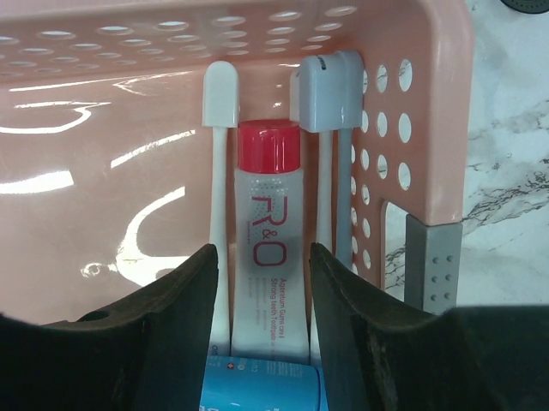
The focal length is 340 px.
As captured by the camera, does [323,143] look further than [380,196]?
Yes

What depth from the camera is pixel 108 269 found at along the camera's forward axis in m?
0.18

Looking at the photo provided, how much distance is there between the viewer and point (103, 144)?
15.9 centimetres

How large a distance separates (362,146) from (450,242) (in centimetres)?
5.2

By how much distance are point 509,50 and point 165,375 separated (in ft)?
0.65

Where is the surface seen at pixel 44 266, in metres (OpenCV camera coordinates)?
(-0.124, 0.031, 0.176)

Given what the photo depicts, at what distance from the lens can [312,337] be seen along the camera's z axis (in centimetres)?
18.4

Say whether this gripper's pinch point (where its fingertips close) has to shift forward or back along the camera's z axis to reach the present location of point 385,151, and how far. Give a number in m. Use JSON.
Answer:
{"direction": "back", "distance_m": 0.035}

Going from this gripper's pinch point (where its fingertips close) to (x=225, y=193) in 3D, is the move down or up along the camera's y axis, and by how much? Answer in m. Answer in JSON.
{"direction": "up", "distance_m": 0.027}

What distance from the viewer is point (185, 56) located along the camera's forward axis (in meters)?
0.13

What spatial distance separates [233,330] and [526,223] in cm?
17.6

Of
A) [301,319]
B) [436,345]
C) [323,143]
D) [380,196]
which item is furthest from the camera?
[301,319]

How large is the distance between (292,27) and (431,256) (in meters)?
0.08

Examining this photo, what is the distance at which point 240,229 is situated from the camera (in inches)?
5.95

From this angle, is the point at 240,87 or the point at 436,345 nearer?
the point at 436,345

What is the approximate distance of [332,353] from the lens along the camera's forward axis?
90 mm

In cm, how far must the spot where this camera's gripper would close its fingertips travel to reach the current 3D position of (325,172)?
4.5

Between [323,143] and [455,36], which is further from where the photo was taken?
[323,143]

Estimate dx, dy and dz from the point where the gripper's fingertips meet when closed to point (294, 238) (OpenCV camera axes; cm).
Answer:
(1.4, -0.6, 0.2)

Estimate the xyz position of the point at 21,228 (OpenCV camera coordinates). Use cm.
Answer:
(-13.0, 1.0, 16.9)

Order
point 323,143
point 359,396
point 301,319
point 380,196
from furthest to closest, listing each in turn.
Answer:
1. point 301,319
2. point 323,143
3. point 380,196
4. point 359,396

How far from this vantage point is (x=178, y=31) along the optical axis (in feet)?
0.30

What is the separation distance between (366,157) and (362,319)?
80 mm

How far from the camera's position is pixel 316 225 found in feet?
0.55

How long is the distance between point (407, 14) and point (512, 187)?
0.473 feet

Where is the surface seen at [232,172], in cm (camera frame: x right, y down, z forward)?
(-2.1, -1.7, 16.3)

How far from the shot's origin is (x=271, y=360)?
0.18m
